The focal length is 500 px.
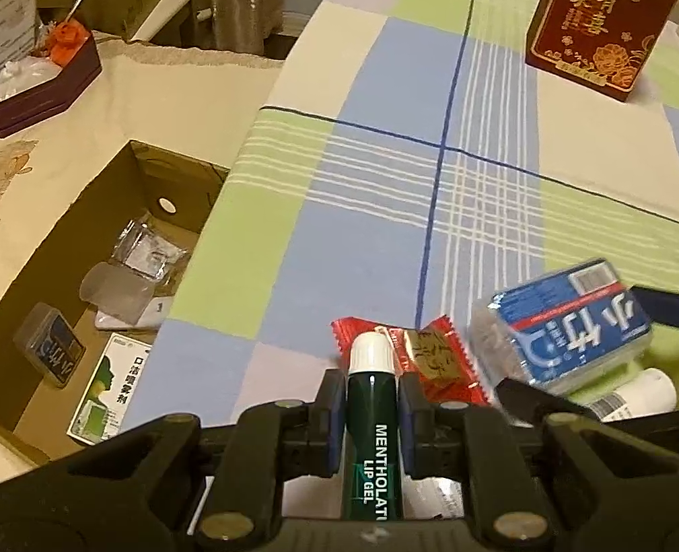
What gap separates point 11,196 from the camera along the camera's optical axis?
61.8cm

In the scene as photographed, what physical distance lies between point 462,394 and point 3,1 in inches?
38.23

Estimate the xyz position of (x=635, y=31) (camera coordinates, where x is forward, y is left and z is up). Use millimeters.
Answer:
(340, -253, 211)

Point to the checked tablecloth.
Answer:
[453,101]

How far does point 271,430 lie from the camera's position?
0.093 m

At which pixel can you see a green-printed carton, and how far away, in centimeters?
(107, 397), 42.4 centimeters

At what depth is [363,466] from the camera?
11.8 centimetres

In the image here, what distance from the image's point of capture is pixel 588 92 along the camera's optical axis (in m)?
0.401

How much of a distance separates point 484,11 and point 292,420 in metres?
0.500

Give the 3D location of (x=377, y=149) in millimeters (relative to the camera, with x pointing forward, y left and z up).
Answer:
(324, -24, 84)

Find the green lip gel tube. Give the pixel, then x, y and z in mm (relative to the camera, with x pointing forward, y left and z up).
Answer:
[373,424], at (128, -8, -39)

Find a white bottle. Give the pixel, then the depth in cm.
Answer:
(638,397), 20.4 cm

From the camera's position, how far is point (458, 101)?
1.190 ft

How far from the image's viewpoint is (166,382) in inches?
8.65

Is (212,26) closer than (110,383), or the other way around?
(110,383)

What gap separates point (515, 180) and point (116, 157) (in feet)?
1.327

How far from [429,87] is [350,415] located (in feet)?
1.012

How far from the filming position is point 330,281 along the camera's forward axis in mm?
262

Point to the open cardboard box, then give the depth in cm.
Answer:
(16, 316), 41.3 cm

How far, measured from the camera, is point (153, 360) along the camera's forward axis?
0.225 m

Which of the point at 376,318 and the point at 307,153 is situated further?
the point at 307,153

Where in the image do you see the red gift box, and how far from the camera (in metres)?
[608,0], 0.330 metres
